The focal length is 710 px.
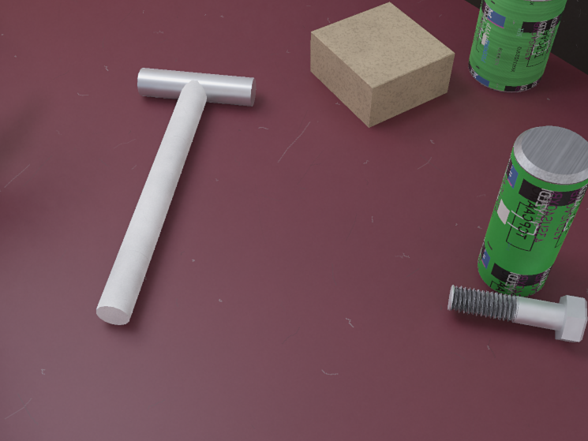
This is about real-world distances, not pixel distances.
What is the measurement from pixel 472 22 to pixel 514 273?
365mm

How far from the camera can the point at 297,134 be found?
66.1cm

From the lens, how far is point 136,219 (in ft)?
1.848

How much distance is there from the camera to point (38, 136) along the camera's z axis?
2.174 feet

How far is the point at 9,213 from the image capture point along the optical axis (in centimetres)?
60.1

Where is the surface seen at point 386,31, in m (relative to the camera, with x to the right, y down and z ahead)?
(0.089, -0.183, 0.684)

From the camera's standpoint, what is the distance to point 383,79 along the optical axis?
637 millimetres

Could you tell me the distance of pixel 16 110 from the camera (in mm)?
686

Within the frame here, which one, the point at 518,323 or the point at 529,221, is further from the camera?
the point at 518,323

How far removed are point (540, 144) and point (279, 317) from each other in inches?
8.75

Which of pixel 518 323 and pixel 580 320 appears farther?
pixel 518 323

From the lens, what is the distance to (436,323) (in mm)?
528

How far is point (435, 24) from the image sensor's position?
0.774 meters

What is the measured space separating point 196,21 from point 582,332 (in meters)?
0.513

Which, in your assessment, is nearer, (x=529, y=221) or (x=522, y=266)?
(x=529, y=221)

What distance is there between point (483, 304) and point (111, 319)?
0.891ft

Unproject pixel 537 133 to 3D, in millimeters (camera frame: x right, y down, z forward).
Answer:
(160, -57, 465)

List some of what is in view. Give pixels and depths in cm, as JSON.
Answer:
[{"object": "bolt", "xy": [525, 311], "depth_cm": 50.7}, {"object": "can", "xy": [516, 31], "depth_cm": 64.1}, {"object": "box", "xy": [380, 63], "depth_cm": 65.1}]
